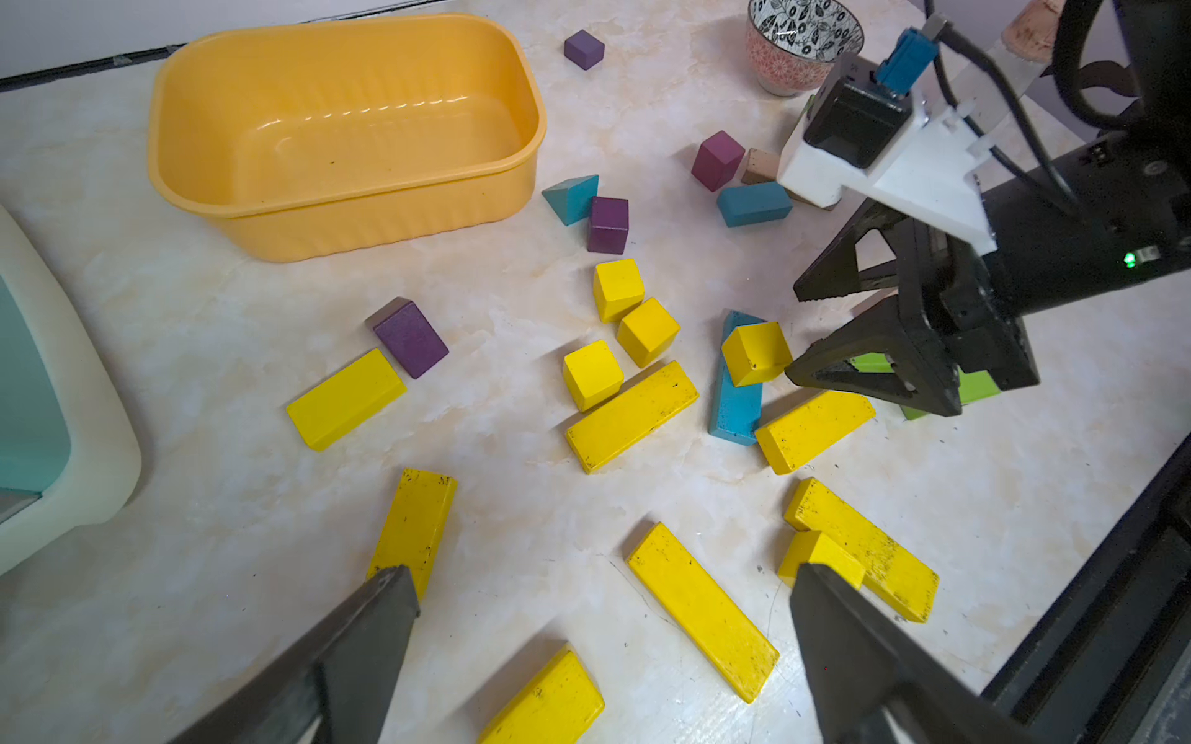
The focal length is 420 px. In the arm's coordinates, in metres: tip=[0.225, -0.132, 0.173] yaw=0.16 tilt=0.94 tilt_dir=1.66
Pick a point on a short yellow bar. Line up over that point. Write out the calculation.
Short yellow bar: at (548, 703)
Going straight down, the gripper lands at: (574, 583)
Gap right in the image ~ -0.013 m
Gap up in the image ~ -0.047 m
Image right, in the arm's axes = (cos(yaw), sin(yaw)) = (cos(0.16), sin(0.16)) = (0.987, 0.159)
Image up, in the arm's axes = (-sin(yaw), cos(yaw)) = (-0.159, 0.987)
Move = gap right * image right + gap up * image up = -0.013 * (0.987, 0.159) + (-0.047) * (-0.159, 0.987) = (-0.005, -0.048) m
Goal = tip + move = (0.225, -0.132) + (-0.005, -0.048) = (0.220, -0.180) m
Length of the move = sqrt((-0.005)**2 + (-0.048)**2) = 0.048 m
Lined up before moving (within 0.02 m)? 0.048 >= 0.02, so no
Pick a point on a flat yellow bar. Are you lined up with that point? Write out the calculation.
Flat yellow bar: at (702, 609)
Going straight down, the gripper lands at: (574, 583)
Gap right in the image ~ 0.071 m
Gap up in the image ~ -0.012 m
Image right, in the arm's axes = (cos(yaw), sin(yaw)) = (cos(0.16), sin(0.16)) = (0.987, 0.159)
Image up, in the arm's axes = (-sin(yaw), cos(yaw)) = (-0.159, 0.987)
Move = gap right * image right + gap up * image up = 0.071 * (0.987, 0.159) + (-0.012) * (-0.159, 0.987) = (0.072, -0.001) m
Goal = tip + move = (0.225, -0.132) + (0.072, -0.001) = (0.297, -0.133) m
Length of the move = sqrt(0.072**2 + (-0.001)**2) = 0.072 m
Lined up (within 0.02 m)? 0.072 >= 0.02, so no
